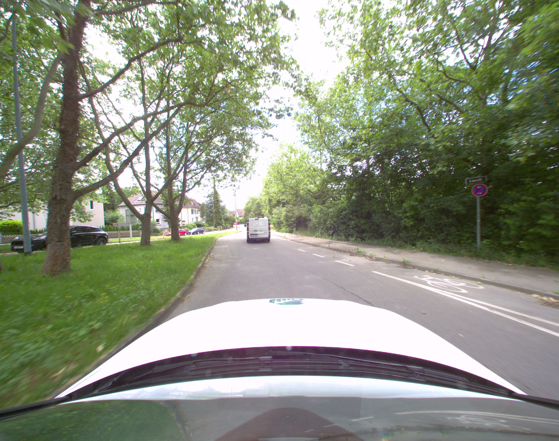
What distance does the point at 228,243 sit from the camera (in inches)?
646

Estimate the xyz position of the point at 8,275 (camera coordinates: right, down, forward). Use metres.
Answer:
(-7.32, 1.47, 5.57)

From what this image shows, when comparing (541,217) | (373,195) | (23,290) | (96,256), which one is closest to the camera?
(23,290)

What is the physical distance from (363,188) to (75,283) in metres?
13.6

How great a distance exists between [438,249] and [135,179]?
21823 millimetres

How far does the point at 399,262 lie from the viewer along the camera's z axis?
23.8ft

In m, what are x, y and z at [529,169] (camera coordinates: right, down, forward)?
(7.09, -1.43, 6.03)

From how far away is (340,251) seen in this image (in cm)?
1044

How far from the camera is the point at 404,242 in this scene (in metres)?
10.3

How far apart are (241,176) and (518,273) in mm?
18880

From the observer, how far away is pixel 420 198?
9.34 metres

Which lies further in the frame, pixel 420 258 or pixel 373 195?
pixel 373 195

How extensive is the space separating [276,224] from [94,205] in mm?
32435

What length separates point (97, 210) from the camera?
3725 centimetres

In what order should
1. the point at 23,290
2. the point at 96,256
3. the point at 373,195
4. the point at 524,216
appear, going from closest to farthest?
the point at 23,290, the point at 524,216, the point at 96,256, the point at 373,195

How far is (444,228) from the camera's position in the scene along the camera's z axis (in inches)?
346

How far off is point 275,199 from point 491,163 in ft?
96.6

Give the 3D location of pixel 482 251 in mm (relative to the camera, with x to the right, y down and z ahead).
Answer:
(6418, 1015, 6748)

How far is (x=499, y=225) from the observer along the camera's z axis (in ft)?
22.0

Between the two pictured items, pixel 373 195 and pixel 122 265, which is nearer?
pixel 122 265

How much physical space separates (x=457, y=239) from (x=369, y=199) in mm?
6563

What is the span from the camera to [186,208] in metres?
64.2

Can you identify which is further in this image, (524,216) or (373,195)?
(373,195)
